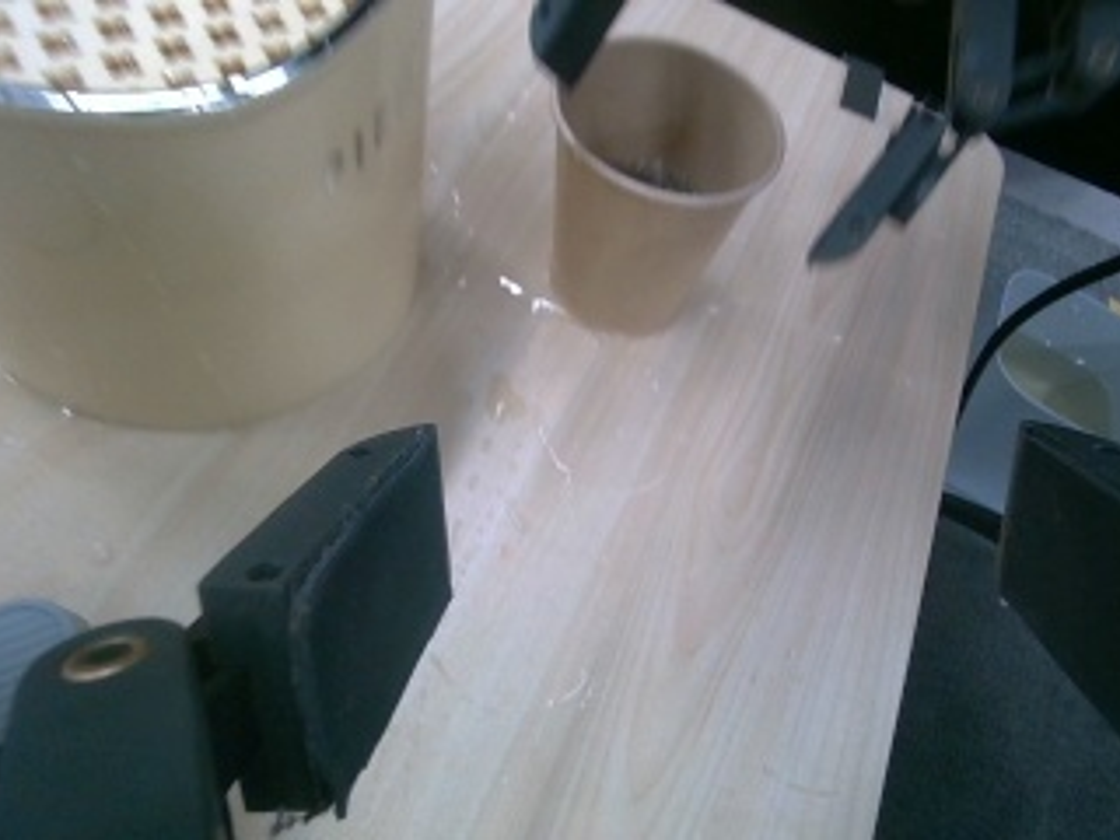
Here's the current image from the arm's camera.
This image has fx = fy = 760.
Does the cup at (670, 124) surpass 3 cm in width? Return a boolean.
True
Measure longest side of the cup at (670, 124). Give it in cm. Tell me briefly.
At its longest, the cup at (670, 124) measures roughly 9.7 cm.
